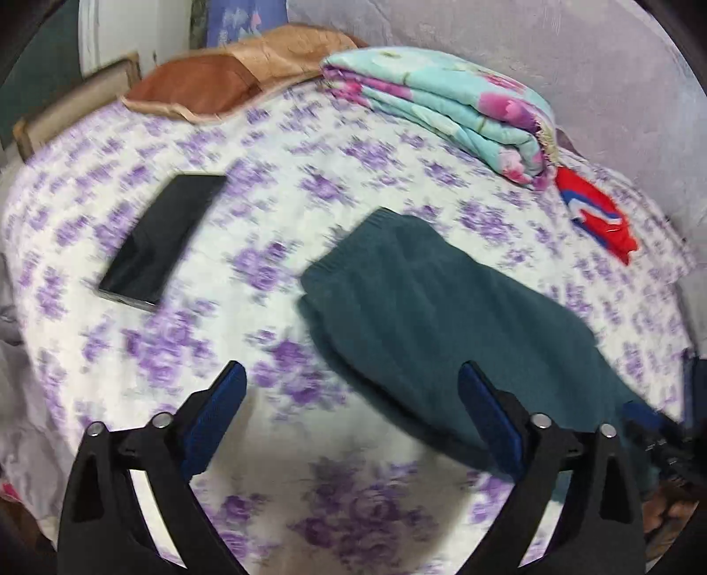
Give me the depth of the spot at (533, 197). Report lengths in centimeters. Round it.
32 centimeters
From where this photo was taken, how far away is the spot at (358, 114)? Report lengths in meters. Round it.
0.36 meters
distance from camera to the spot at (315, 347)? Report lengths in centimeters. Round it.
16 centimeters
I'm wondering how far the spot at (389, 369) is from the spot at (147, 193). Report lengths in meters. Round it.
0.28 meters
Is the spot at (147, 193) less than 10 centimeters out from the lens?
No
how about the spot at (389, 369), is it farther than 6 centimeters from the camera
Yes
